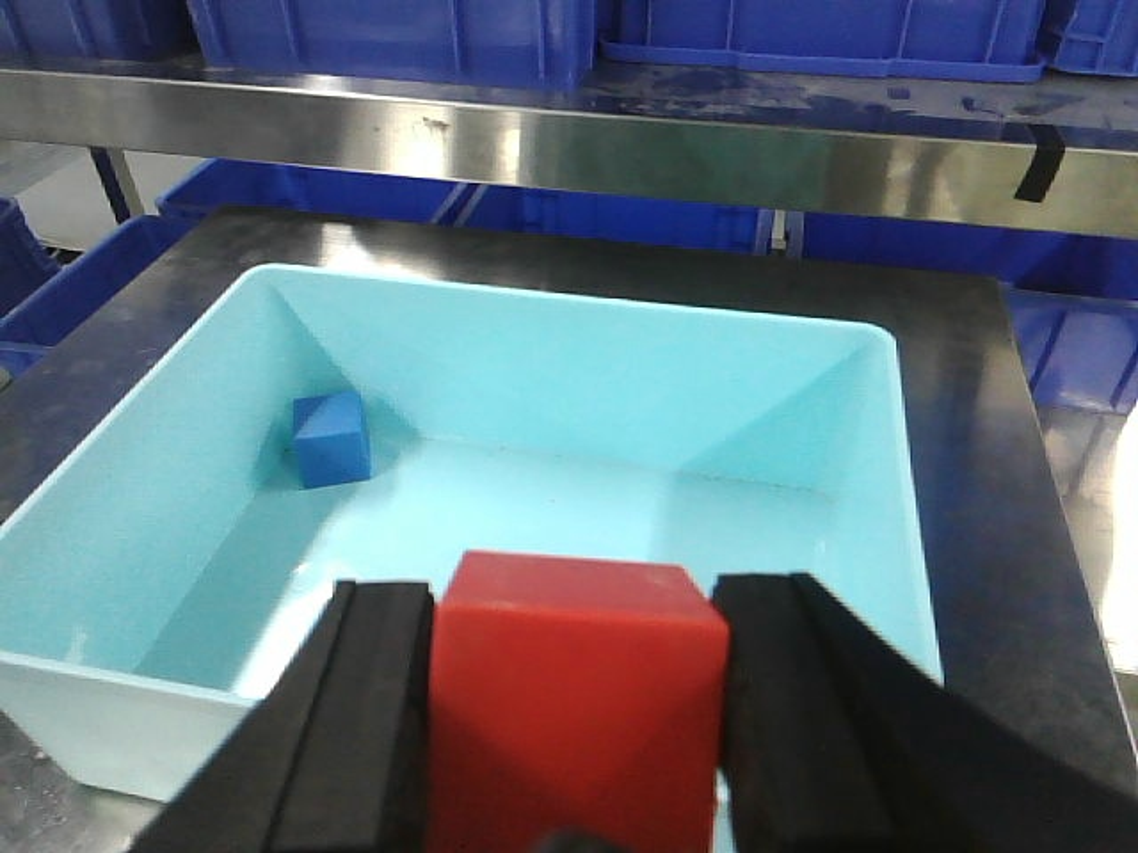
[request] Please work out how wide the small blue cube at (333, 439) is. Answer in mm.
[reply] About 37 mm.
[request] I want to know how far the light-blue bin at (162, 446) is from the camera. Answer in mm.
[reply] About 384 mm.
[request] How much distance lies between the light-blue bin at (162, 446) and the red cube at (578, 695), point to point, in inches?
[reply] About 13.3 in.
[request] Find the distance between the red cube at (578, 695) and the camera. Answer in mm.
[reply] About 98 mm.
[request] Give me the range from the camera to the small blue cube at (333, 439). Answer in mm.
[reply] About 446 mm.
